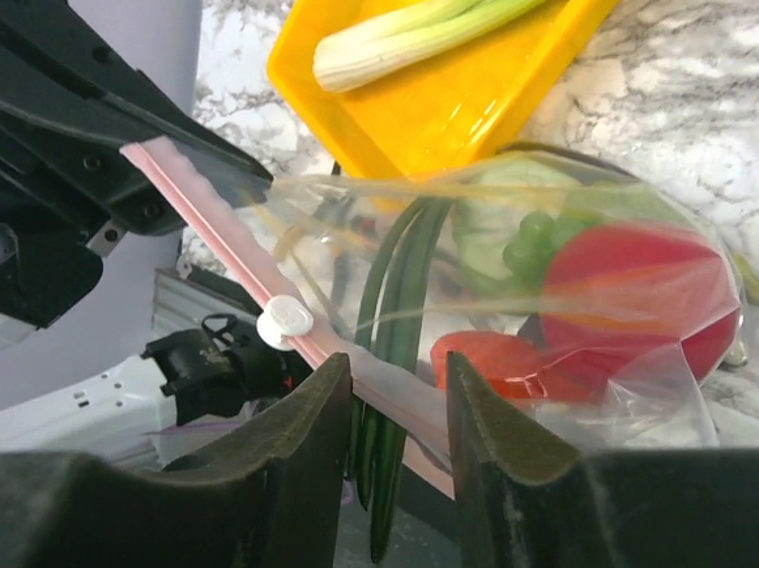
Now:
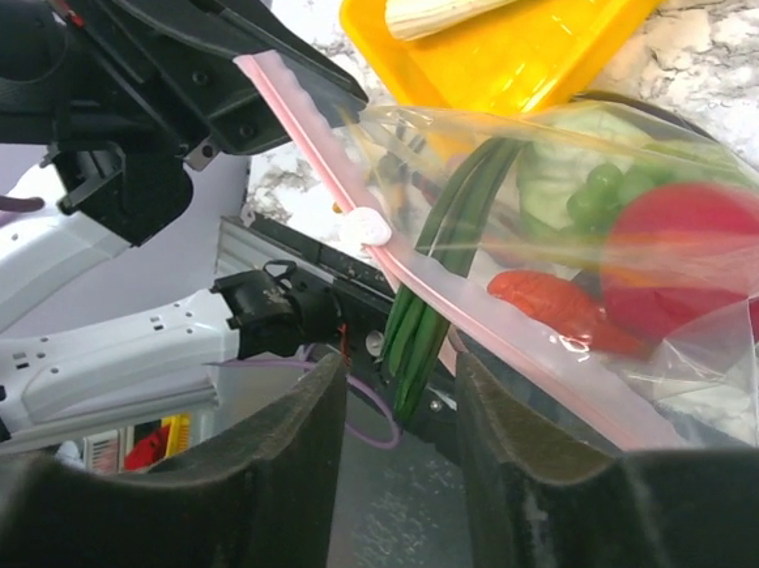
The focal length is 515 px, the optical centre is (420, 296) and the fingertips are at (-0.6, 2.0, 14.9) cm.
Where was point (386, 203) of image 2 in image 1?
[306, 284]
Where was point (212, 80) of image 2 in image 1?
[105, 164]
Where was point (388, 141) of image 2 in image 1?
[299, 219]
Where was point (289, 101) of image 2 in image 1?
[185, 188]
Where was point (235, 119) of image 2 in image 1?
[137, 200]
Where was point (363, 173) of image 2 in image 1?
[276, 256]
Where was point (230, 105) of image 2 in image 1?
[127, 189]
